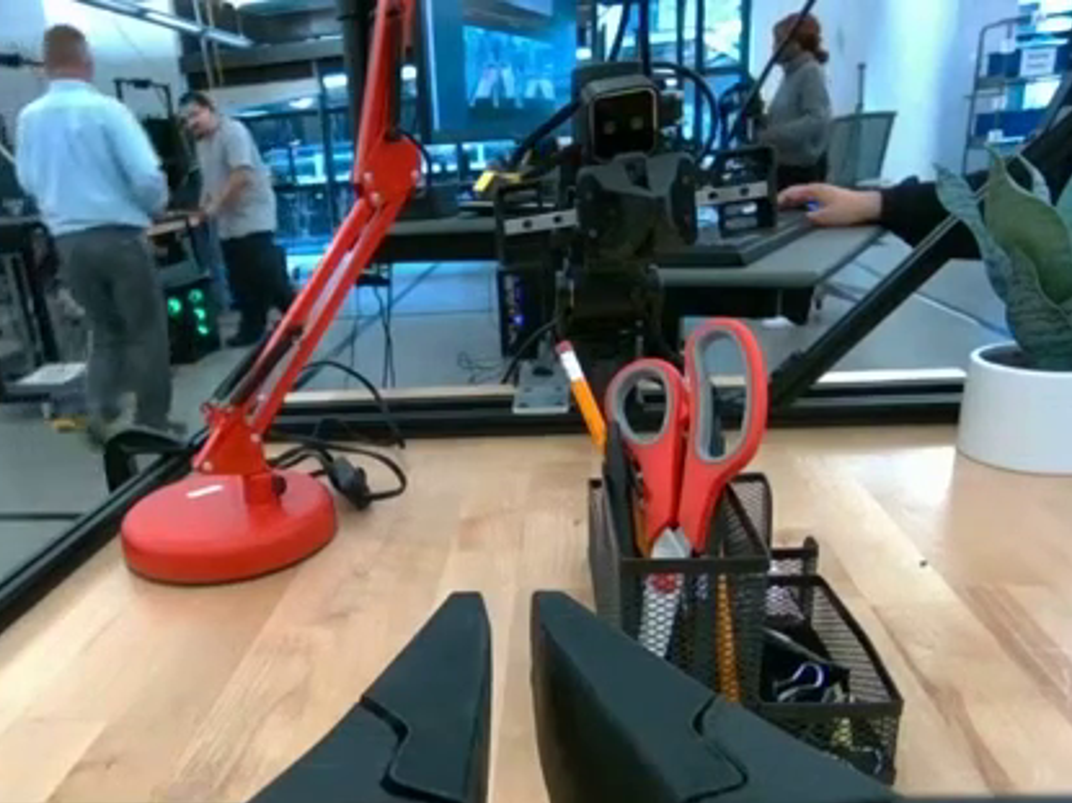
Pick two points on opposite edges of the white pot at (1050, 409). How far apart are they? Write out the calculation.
Physical size ≈ 7.6 cm
Opposite edges: (1048, 365), (1048, 473)
Size in pixels = 473 − 365 = 108 px
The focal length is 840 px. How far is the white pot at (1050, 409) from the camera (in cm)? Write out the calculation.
Distance from the camera = focal length × physical size ÷ size in pixels = 840 × 7.6 ÷ 108 = 59.1 cm
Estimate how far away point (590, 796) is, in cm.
8.0
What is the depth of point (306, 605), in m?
0.49
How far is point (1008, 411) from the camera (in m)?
0.58
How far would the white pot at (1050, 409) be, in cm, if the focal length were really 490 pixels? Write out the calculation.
Distance from the camera = focal length × physical size ÷ size in pixels = 490 × 7.6 ÷ 108 = 34.5 cm
